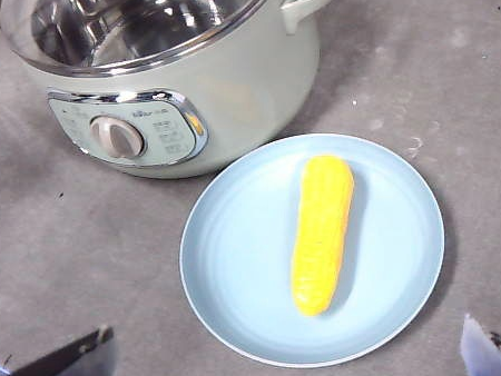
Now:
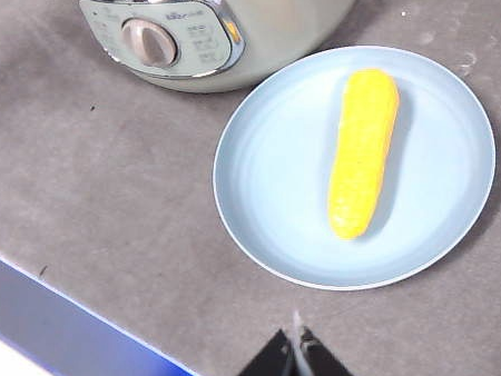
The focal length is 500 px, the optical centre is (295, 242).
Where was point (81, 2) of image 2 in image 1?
[51, 101]
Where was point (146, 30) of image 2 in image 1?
[113, 126]
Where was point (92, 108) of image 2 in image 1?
[61, 195]
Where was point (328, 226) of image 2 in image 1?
[293, 303]
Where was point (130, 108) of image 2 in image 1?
[99, 194]
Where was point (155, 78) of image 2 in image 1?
[122, 167]
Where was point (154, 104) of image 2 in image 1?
[122, 189]
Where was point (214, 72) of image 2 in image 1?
[179, 161]
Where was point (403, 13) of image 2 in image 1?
[354, 102]
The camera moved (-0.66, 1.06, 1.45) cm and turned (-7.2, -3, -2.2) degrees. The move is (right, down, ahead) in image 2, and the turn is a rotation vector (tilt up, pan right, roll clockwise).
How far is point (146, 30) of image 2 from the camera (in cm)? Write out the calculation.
Match in image 1: (113, 126)
Lens distortion: small
Without the rotation = (113, 126) rotated by (7.2, 3, 2.2) degrees = (142, 53)
Shift in y = 53 − 30 = 23 px
Pixels from centre = 53 − 242 = -189 px
Depth = (focal length × move down − pixels from centre × move ahead) / shift = (500 × 1.06 − (-189) × 1.45) / 23 = (530 − (-274.05)) / 23 = 804.05 / 23 = 35.0 cm
